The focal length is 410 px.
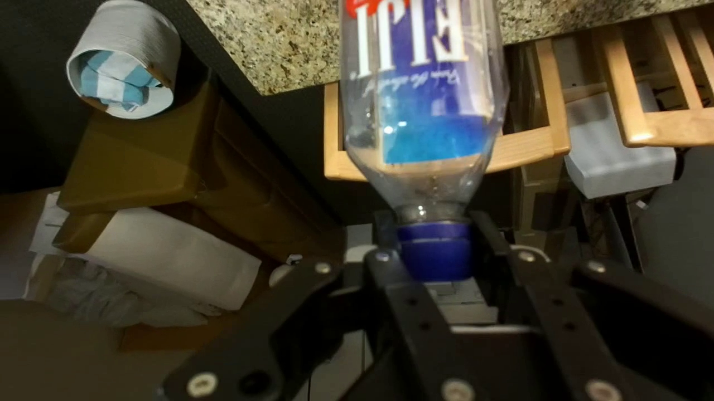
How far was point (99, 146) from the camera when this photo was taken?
6.216 feet

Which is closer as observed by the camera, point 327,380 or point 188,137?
point 188,137

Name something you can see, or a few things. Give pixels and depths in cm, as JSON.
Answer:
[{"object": "basket", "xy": [136, 31], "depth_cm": 156.2}]

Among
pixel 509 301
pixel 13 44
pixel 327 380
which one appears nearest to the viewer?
pixel 509 301

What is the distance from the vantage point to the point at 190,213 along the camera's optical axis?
2.25m

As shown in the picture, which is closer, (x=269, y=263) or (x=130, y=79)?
(x=130, y=79)

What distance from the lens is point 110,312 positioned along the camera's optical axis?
9.916 ft

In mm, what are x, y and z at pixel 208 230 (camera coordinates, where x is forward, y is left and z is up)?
(2409, 889, -175)

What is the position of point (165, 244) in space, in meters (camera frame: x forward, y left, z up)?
(2.080, 0.985, -0.219)

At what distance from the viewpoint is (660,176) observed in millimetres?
1153

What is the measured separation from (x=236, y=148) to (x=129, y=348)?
2.70 m

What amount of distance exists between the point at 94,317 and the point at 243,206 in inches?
67.69

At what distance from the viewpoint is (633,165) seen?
112.3cm

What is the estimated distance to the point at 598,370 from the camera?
0.242ft

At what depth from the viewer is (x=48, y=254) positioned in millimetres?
2180

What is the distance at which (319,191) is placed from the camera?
2.71m

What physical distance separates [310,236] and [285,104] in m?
0.98

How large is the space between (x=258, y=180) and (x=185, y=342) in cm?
214.1
